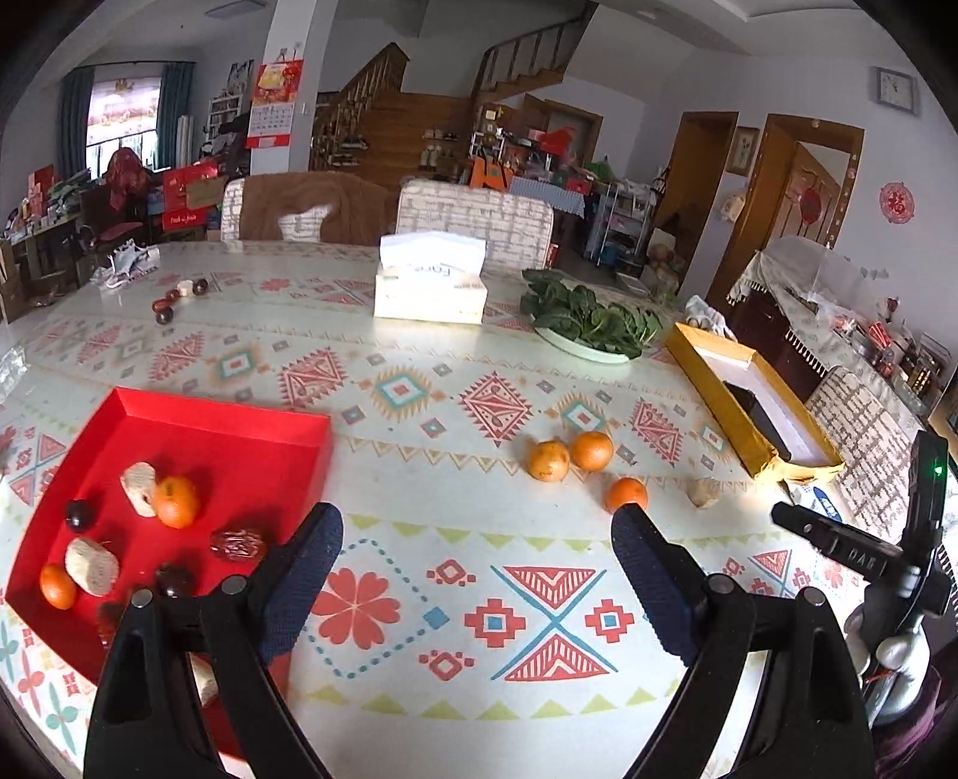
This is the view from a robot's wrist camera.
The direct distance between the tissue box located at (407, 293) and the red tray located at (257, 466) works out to 0.27 m.
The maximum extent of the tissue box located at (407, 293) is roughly 0.14 m.
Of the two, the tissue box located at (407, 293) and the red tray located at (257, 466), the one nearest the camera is the red tray.
